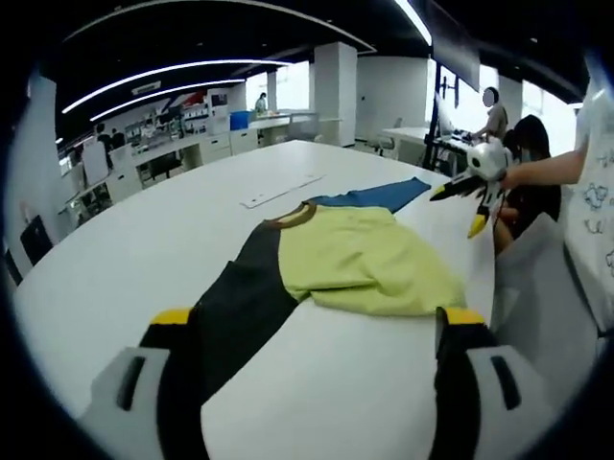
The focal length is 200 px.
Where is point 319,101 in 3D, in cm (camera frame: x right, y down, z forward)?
(10.0, -291.6, 412.5)

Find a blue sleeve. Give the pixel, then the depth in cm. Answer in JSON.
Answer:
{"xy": [369, 196], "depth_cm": 56.0}

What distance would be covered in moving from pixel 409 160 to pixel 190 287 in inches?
108.24

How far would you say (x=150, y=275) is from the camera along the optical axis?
0.967 feet

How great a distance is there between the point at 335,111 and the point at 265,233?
4.476 meters

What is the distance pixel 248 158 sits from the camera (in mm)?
945

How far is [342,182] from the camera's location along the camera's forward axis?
0.653m

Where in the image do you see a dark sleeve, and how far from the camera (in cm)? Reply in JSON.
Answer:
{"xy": [235, 316], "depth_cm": 24.7}

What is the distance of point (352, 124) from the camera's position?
446.7cm

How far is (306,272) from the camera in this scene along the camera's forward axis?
1.023 ft

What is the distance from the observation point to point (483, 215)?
28.1cm

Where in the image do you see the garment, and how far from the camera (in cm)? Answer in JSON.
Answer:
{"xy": [369, 268], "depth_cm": 31.0}

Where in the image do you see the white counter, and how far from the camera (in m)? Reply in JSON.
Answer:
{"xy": [144, 249], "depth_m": 0.356}

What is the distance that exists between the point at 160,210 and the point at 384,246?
25.88 inches

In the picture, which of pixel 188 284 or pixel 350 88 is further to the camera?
pixel 350 88

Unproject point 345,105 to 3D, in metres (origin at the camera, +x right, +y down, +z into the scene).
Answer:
(0.696, -2.752, 4.061)

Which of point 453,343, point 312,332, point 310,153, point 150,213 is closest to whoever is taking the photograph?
point 453,343

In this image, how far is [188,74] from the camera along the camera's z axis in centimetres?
387.6

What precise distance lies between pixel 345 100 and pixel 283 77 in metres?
2.958

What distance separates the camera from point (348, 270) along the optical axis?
0.311 metres

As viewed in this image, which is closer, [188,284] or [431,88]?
[188,284]
